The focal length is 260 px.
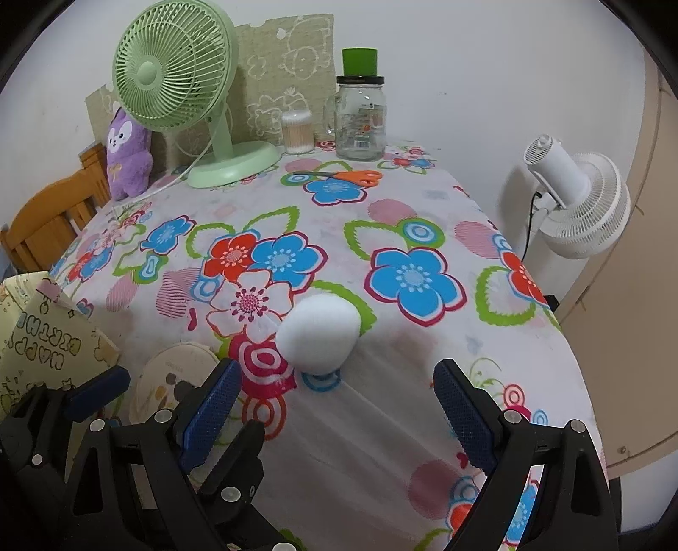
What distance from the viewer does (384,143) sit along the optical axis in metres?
0.37

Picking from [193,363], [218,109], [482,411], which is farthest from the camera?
[218,109]

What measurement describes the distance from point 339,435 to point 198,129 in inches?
23.14

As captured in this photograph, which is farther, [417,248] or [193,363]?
[417,248]

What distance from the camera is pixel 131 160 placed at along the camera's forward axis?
1.130ft

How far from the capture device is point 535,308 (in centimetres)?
17.6

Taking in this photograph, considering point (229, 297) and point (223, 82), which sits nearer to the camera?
point (229, 297)

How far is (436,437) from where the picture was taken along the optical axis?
0.400 feet

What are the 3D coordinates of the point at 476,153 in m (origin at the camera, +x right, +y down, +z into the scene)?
(0.331, -0.325, 0.494)

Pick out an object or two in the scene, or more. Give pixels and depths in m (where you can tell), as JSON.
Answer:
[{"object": "cream box", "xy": [170, 377], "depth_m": 0.141}, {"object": "white fan", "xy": [581, 199]}, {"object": "white oval box", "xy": [318, 331], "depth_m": 0.153}]

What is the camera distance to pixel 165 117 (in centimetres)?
24.0

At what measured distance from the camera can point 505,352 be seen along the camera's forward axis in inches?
6.03

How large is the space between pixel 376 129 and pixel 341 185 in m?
0.12

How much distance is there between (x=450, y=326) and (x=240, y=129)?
0.53 meters

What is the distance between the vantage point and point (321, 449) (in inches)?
4.81

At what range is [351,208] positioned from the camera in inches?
10.85

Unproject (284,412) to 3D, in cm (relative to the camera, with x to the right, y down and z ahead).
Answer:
(-3.0, 7.0, 13.7)

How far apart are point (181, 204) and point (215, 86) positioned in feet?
0.59
